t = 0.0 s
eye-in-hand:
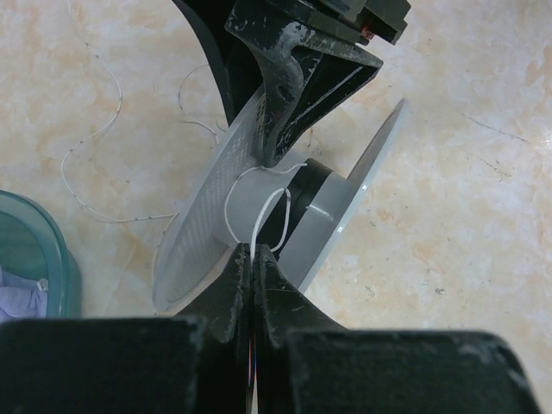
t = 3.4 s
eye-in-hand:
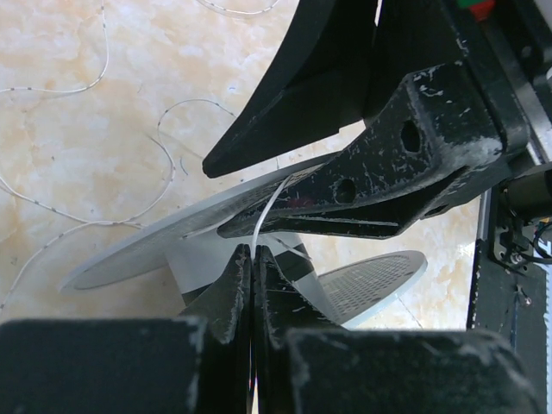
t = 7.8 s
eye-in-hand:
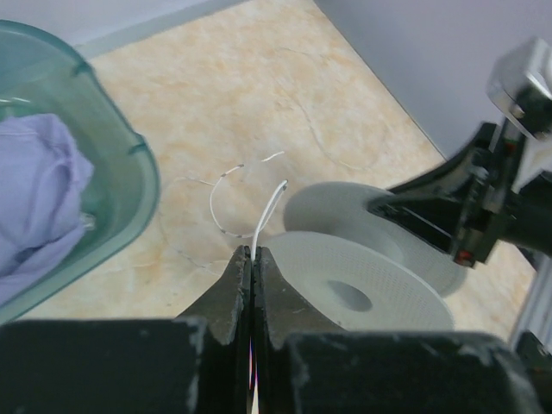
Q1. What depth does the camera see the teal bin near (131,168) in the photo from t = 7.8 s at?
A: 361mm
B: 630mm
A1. A: 361mm

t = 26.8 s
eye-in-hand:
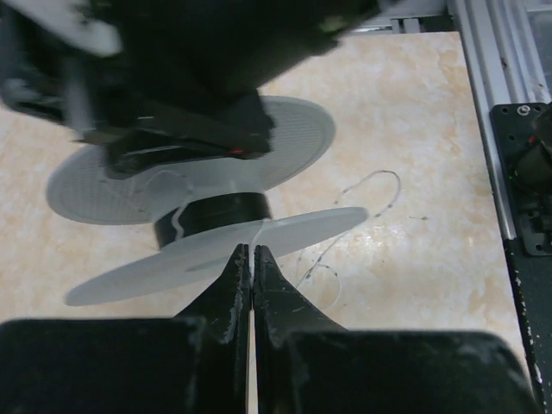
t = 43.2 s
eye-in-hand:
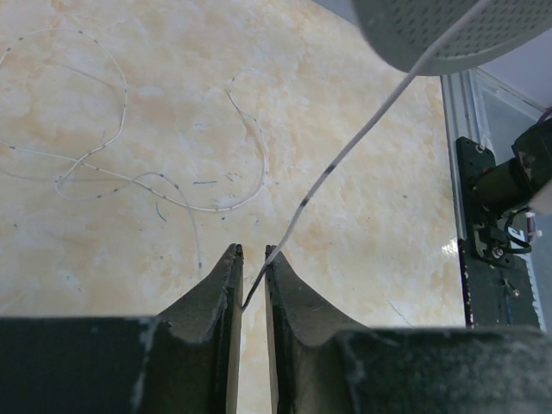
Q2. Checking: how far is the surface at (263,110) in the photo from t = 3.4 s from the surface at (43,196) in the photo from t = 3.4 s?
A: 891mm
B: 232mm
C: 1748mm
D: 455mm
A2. B: 232mm

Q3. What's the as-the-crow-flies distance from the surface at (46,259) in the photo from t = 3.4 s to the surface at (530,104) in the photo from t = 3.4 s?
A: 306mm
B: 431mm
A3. A: 306mm

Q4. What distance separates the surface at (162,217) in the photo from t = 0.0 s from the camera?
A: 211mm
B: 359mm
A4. B: 359mm

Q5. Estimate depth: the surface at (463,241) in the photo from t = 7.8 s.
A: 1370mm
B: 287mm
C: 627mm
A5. B: 287mm

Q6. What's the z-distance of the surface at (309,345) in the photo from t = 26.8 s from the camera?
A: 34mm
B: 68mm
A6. A: 34mm

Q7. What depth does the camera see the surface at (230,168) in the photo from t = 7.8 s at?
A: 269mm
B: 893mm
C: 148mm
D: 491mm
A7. D: 491mm

